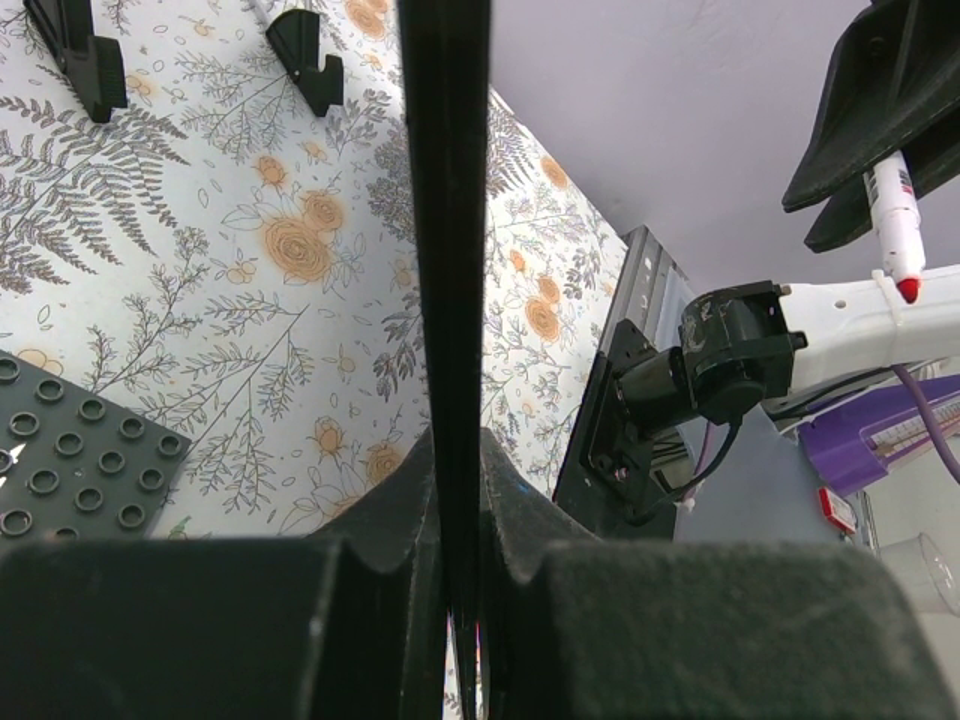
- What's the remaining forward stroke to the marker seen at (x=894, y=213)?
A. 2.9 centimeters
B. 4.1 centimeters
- B. 4.1 centimeters
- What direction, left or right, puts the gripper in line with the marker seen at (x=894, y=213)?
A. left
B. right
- B. right
